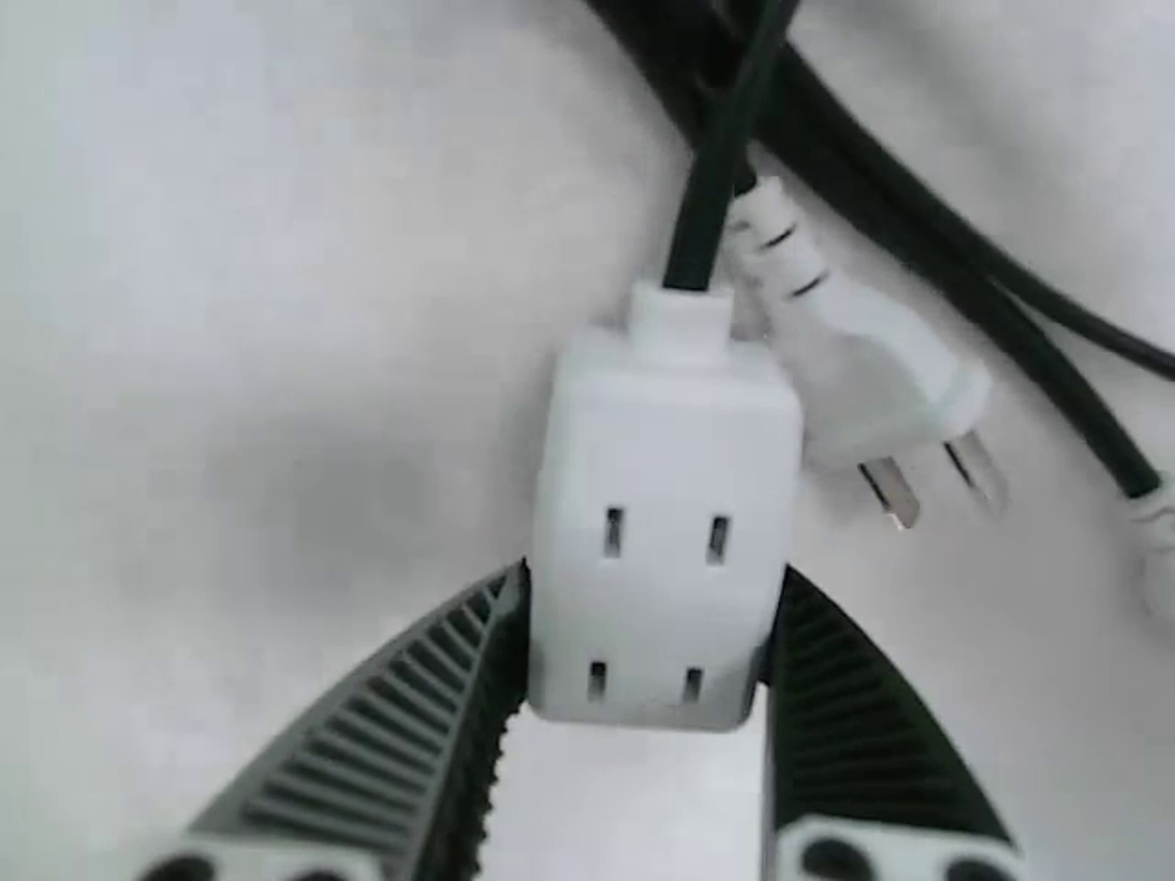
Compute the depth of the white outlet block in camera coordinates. About 3.8 inches
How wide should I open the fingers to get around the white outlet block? About 1.2 inches
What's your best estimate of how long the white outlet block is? About 2.3 inches
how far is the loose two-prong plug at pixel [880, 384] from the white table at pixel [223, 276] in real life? About 3.5 inches
